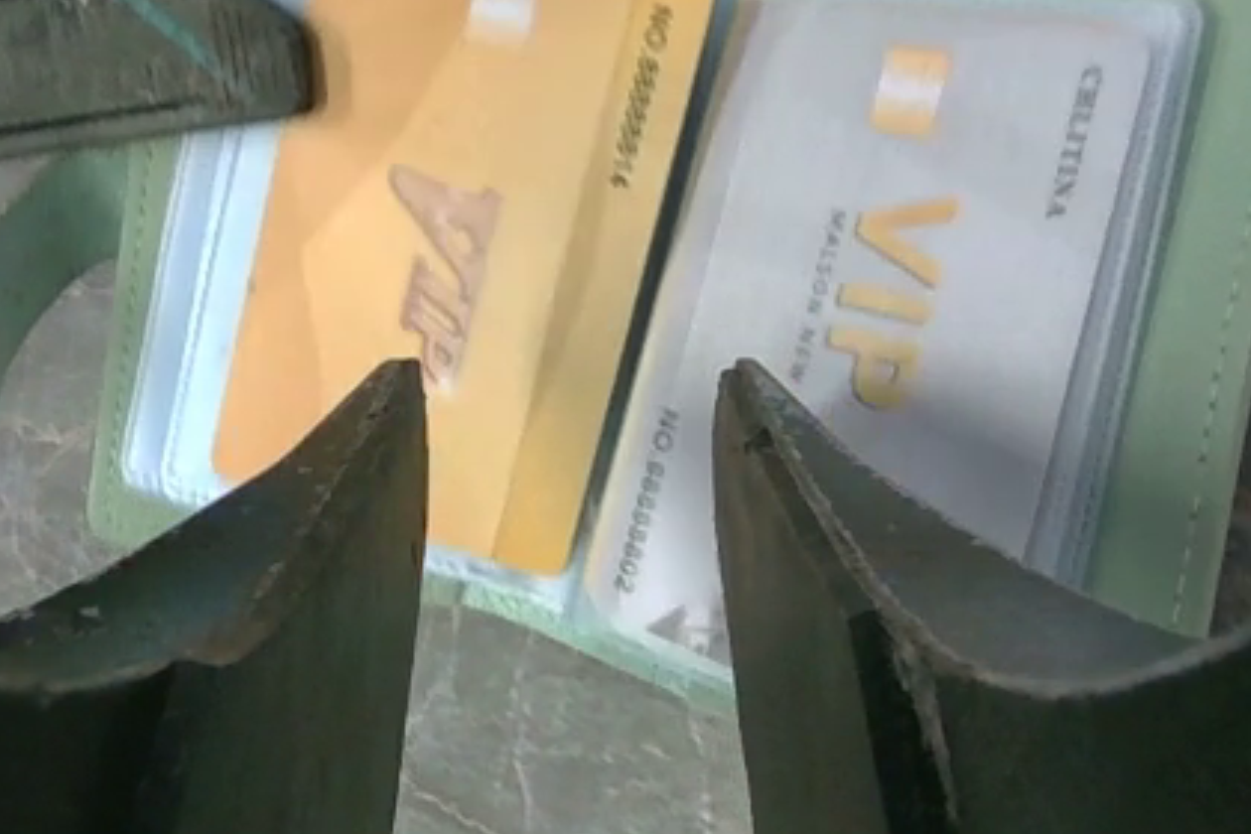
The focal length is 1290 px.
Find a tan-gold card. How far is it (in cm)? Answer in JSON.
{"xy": [472, 174], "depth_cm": 17.2}
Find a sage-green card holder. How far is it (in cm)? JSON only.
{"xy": [120, 207], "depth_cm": 19.4}
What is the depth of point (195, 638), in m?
0.073
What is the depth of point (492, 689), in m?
0.191
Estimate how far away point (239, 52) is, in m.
0.173
